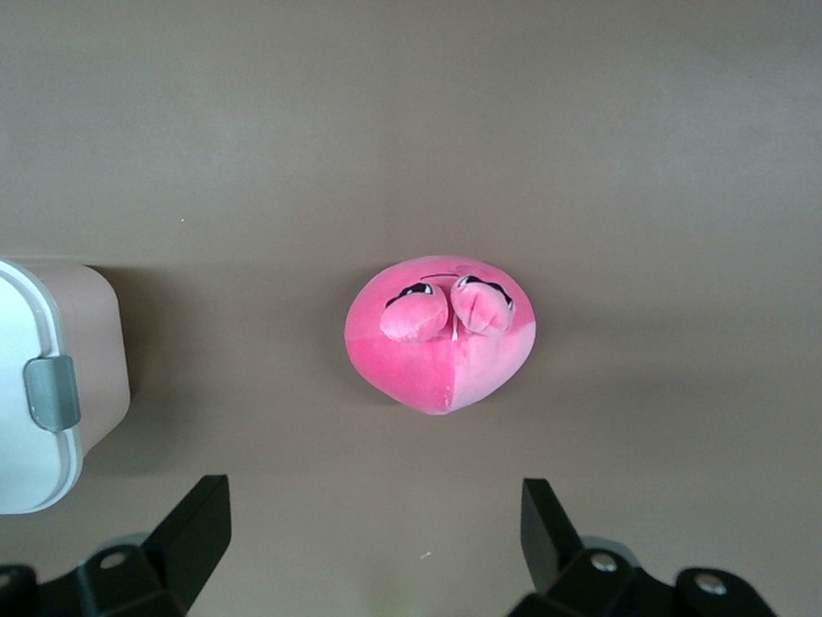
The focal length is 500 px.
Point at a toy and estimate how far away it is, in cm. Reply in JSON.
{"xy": [441, 328], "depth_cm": 39.3}
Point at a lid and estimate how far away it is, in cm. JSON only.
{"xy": [41, 453], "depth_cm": 42.9}
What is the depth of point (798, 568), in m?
0.63
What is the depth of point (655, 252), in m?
0.55
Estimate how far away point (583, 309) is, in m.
0.56
